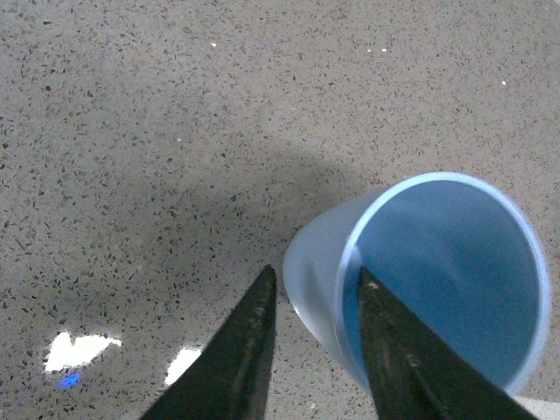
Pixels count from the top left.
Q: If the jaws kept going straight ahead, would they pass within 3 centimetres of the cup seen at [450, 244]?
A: No.
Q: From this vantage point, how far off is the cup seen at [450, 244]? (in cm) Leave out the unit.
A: 14.0
